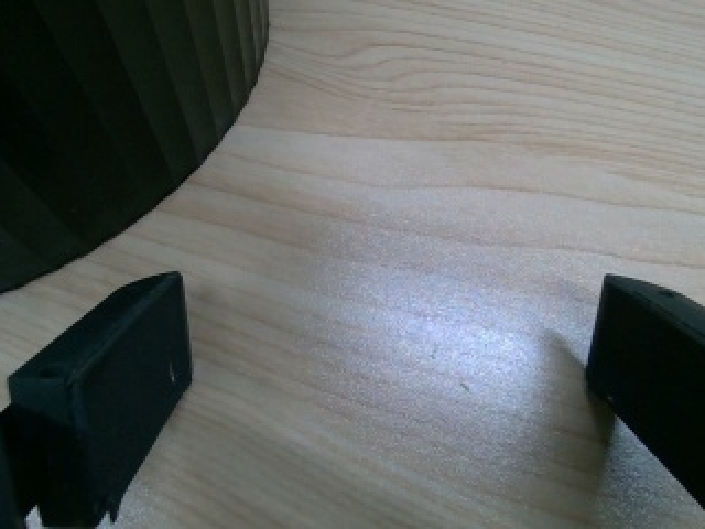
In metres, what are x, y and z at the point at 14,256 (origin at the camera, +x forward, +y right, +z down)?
(0.099, -0.071, -0.002)

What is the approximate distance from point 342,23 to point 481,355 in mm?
113

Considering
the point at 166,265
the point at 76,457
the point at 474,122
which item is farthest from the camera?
the point at 474,122

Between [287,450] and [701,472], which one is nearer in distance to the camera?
[701,472]

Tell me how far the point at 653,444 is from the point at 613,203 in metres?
0.067

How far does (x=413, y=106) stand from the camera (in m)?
0.135

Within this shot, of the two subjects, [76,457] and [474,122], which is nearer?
[76,457]

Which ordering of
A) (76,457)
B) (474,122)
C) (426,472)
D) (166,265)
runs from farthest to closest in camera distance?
(474,122) → (166,265) → (426,472) → (76,457)

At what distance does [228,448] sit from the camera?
0.092 meters

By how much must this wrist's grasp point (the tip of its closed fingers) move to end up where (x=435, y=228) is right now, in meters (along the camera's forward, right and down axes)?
(0.003, 0.012, -0.015)

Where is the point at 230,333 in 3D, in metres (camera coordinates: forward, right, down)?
(0.103, -0.026, 0.015)

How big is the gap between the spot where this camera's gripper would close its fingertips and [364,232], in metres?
0.015

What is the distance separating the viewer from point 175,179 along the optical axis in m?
0.118

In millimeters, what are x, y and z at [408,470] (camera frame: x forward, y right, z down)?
(90, 11, 39)

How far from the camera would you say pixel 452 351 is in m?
0.101

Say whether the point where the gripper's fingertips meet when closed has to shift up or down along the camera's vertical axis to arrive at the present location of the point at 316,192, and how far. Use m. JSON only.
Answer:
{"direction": "up", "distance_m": 0.024}

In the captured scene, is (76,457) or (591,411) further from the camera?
(591,411)

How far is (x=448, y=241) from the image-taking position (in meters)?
0.114

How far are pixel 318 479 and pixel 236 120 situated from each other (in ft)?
0.309

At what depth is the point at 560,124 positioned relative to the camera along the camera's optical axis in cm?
13.2

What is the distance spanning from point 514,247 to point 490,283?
0.012 m

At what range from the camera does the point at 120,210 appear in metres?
0.109

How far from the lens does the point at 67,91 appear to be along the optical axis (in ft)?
0.270

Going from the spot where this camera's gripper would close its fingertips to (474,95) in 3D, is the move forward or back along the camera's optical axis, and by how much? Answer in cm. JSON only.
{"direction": "forward", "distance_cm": 2.5}

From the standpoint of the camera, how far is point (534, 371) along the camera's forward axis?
0.327 ft

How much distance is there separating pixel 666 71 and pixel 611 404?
10.9cm

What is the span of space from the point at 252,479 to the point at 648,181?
11.9cm
